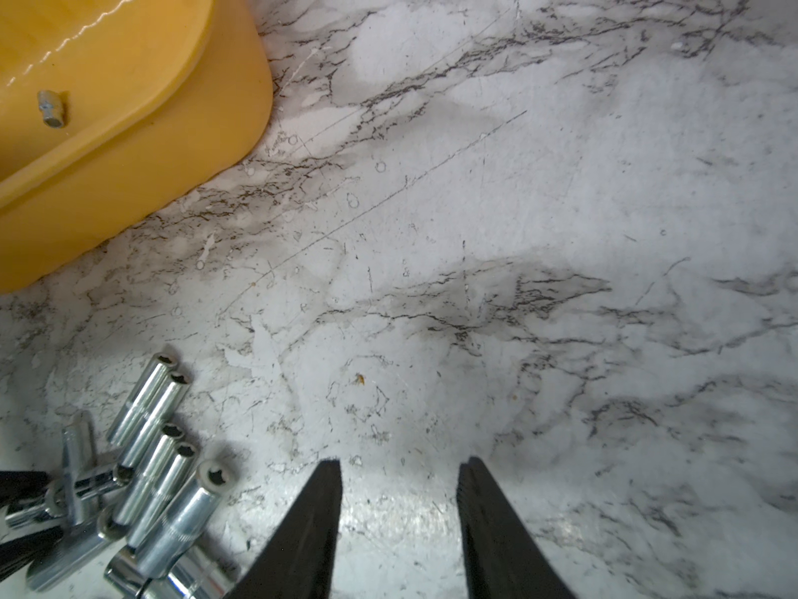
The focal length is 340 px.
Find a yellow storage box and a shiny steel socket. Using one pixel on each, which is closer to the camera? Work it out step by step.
Yellow storage box: pixel (127, 80), depth ≈ 21.1 cm
Shiny steel socket: pixel (170, 537), depth ≈ 15.6 cm
Depths: 15.6 < 21.1
Closer: shiny steel socket
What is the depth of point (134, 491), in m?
0.166
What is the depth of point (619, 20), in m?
0.163
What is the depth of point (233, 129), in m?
0.163
